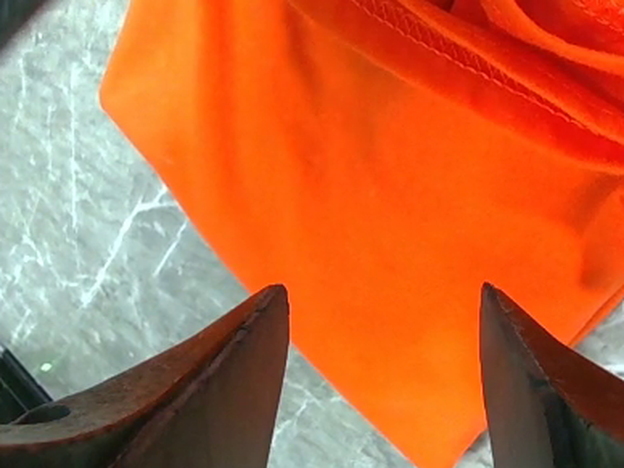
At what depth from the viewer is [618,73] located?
12.9 cm

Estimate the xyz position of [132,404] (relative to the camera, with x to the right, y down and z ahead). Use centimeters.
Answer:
(-2.2, 2.1, 8.4)

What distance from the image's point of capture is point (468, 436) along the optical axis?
21.3 cm

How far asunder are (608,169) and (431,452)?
132mm

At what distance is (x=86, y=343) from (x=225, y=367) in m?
0.35

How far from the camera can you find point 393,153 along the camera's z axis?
19.8 centimetres

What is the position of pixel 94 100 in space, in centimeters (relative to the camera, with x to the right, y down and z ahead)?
(-10.8, -6.7, 33.3)

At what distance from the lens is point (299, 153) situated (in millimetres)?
226

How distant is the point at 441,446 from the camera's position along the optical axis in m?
0.22

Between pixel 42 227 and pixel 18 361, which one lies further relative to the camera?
pixel 18 361

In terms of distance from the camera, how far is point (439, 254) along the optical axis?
7.82 inches

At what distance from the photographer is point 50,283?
431mm

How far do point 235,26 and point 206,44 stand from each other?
0.60 inches

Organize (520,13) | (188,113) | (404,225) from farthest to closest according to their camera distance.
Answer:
(188,113) → (404,225) → (520,13)

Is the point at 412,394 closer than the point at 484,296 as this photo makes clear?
No

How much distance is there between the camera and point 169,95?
26.5cm

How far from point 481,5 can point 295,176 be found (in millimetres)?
99

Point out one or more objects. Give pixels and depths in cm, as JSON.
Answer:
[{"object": "shirt", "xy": [431, 457], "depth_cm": 22.6}]
